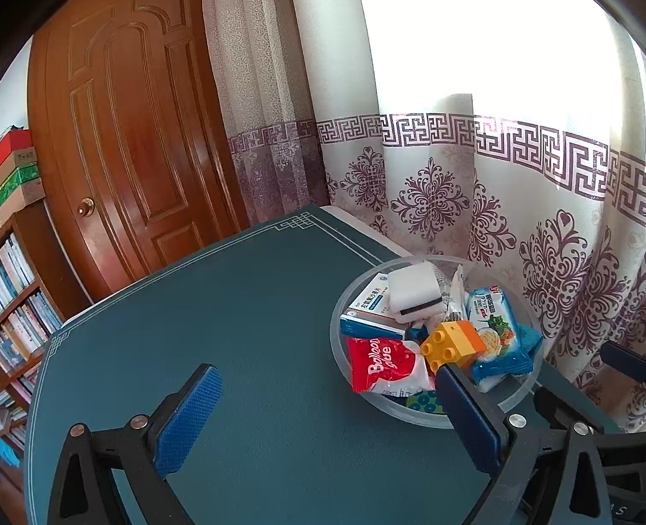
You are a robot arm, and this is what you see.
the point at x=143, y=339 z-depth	0.33 m
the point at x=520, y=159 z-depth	0.20 m
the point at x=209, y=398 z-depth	0.09 m
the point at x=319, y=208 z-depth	0.59 m
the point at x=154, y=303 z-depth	0.40 m
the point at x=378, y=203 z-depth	0.56 m
